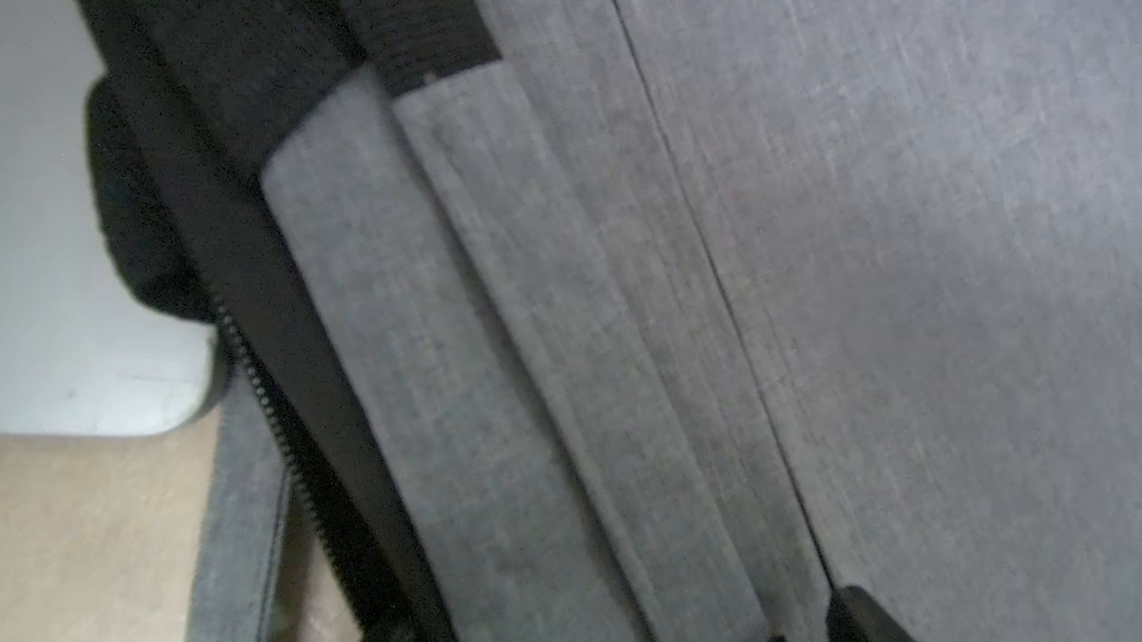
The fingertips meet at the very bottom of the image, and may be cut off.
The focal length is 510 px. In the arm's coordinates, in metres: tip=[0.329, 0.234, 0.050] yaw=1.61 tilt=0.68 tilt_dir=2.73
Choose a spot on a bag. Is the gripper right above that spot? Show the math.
Bag: at (939, 240)
Going straight down, the gripper lands at: (638, 624)
Error right in the picture ≈ 0.077 m
Error up in the picture ≈ 0.077 m
Picture right, in the arm's axes = (cos(yaw), sin(yaw)) = (cos(1.61), sin(1.61)) = (-0.039, 0.999)
Picture up, in the arm's axes = (-sin(yaw), cos(yaw)) = (-0.999, -0.039)
Move = error right × picture right + error up × picture up = 0.077 × (-0.039, 0.999) + 0.077 × (-0.999, -0.039) = (-0.080, 0.074) m
Target = tip + move = (0.329, 0.234) + (-0.080, 0.074) = (0.249, 0.308) m
Length of the move = √((-0.080)² + 0.074²) = 0.109 m
Lined up (within 0.02 m)? 0.109 ≥ 0.02, so no
